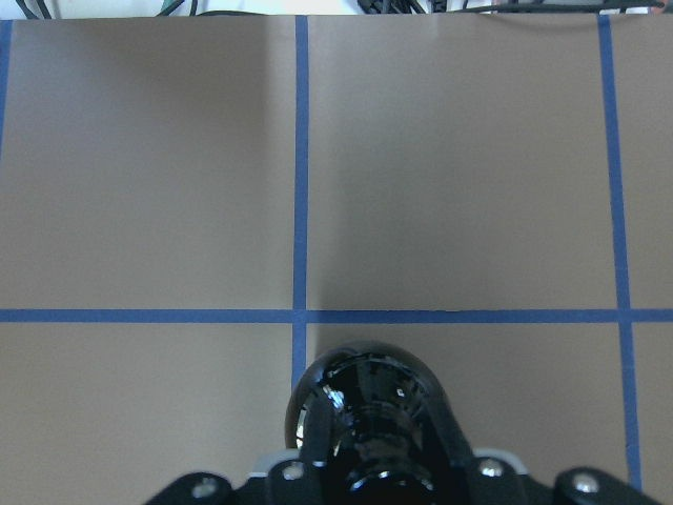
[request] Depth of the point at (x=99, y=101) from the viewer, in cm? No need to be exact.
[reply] Looks like 38 cm.
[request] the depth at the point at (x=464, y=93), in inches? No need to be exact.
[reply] 15 in from the camera.
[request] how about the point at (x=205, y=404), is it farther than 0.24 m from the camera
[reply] yep
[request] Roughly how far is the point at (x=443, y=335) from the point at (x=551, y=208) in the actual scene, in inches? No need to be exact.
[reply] Around 5 in.
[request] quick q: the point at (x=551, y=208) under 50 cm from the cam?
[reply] yep
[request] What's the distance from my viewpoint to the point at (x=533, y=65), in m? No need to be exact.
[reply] That's 0.38 m.
